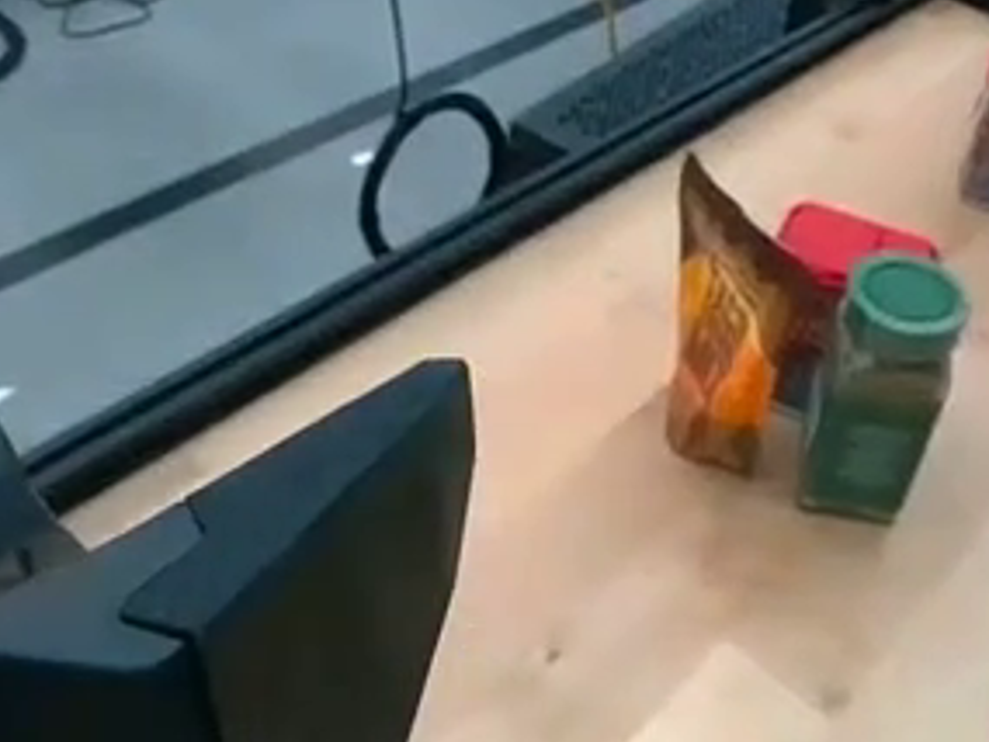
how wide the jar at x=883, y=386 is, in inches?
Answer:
1.7
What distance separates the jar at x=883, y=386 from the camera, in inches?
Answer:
15.7
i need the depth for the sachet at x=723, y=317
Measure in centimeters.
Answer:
42.9
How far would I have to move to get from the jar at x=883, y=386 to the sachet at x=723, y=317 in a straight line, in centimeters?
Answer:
6.6
